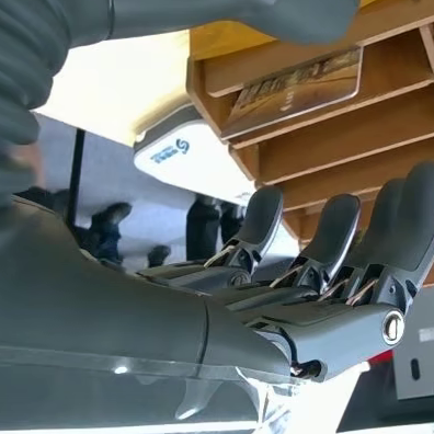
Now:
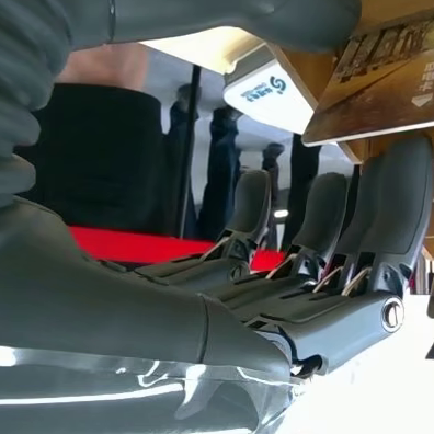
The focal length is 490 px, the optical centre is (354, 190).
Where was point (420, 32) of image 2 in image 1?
[284, 80]
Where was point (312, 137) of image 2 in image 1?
[227, 135]
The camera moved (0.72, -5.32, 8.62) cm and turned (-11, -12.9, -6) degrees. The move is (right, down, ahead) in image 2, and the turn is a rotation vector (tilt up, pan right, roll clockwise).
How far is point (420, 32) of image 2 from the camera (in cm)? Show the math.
Same point in image 1: (284, 80)
Lens distortion: small
Without the rotation = (284, 80) rotated by (11, 12.9, 6) degrees = (412, -25)
Disparity in y = -25 - 32 = -57 px
Pixels from centre = -25 - 190 = -215 px
Depth = (focal length × move down - pixels from centre × move ahead) / disparity = (490 × (-5.32) - (-215) × 8.62) / (-57) = (-2606.8 - (-1853.3)) / (-57) = -753.5 / (-57) = 13.2 cm
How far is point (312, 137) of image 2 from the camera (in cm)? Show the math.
Same point in image 1: (227, 135)
Lens distortion: small
Without the rotation = (227, 135) rotated by (11, 12.9, 6) degrees = (349, 32)
Disparity in y = 32 - 137 = -105 px
Pixels from centre = 32 - 190 = -158 px
Depth = (focal length × move down - pixels from centre × move ahead) / disparity = (490 × (-5.32) - (-158) × 8.62) / (-105) = (-2606.8 - (-1361.96)) / (-105) = -1244.84 / (-105) = 11.9 cm
